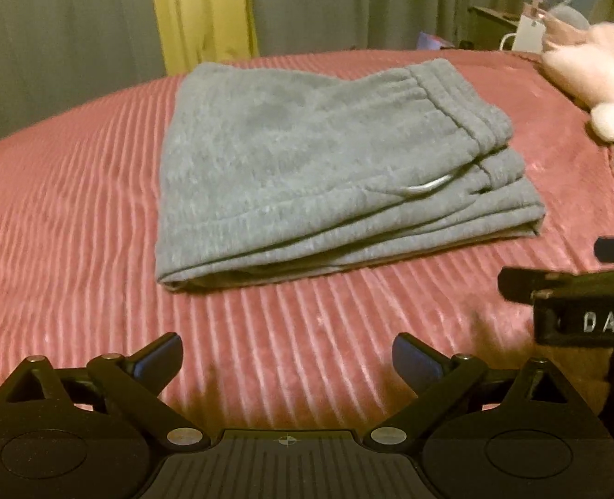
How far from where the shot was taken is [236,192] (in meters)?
0.23

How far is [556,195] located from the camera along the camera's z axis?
0.31 meters

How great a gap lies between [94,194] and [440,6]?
154.1cm

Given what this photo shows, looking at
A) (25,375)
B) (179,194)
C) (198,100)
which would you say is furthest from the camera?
(198,100)

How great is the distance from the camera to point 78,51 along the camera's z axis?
80.4cm

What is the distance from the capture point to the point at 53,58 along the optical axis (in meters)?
0.78

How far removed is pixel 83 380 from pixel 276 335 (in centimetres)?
14.9

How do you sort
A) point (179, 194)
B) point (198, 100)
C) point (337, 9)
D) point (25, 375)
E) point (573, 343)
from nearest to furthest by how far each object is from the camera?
point (25, 375), point (573, 343), point (179, 194), point (198, 100), point (337, 9)

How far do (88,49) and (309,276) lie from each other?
1.13 meters

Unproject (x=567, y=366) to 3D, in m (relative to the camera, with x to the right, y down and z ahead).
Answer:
(0.198, 0.086, 0.195)

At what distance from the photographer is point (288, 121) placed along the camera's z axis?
1.019 ft

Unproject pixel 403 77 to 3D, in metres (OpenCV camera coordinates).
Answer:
(0.101, -0.176, 0.316)

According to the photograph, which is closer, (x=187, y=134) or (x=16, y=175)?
(x=187, y=134)

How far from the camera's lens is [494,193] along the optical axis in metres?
0.26

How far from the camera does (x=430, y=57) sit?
1.853 feet

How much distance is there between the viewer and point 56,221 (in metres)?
0.28

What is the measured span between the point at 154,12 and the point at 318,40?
0.60m

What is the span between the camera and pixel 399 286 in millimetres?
243

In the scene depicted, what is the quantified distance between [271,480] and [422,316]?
0.20 m

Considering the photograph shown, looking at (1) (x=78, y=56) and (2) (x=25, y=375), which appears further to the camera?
(1) (x=78, y=56)

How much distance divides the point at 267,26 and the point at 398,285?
113.8cm

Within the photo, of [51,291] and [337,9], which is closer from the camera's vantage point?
[51,291]

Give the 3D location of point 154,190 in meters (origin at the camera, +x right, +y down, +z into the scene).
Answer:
(-0.144, -0.057, 0.303)
